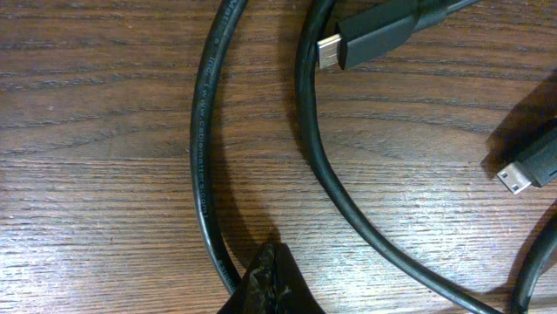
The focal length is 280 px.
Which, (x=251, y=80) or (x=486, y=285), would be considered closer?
(x=251, y=80)

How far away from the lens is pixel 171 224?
8.9cm

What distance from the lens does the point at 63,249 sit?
0.281 feet

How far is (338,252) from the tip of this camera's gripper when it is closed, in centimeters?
2.4

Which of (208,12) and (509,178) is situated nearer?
(208,12)

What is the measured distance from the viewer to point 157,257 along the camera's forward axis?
0.092 metres

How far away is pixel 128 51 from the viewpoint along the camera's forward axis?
74mm

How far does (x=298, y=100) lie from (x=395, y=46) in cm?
3.3

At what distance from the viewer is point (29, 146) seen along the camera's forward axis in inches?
3.01

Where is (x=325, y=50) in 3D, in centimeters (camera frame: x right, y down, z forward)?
(1.3, -3.0, 7.8)

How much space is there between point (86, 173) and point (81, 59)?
31 mm

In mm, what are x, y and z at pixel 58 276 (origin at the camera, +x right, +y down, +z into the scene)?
(-69, 37, 88)

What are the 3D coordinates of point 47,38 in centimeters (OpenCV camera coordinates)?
(-5.8, -3.0, 7.1)

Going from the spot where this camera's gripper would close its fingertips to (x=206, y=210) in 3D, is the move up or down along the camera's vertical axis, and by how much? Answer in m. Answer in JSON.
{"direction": "up", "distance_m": 0.018}

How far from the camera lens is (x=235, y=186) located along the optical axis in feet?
0.293

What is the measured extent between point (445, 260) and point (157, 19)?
5.17 inches

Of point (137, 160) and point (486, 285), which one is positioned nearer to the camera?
point (137, 160)

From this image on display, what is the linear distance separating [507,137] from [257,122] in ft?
0.300

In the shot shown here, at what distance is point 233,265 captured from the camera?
0.306 ft

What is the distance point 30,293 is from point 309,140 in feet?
0.325

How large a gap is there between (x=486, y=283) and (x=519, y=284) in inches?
0.59

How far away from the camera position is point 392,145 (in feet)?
0.311

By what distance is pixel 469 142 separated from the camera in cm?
10.0

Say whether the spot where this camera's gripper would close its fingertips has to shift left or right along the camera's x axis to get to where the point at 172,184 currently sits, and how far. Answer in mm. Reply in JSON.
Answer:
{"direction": "left", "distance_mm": 31}

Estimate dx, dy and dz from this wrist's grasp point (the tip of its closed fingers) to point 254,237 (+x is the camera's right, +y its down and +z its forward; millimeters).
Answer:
(-7, -7, 0)
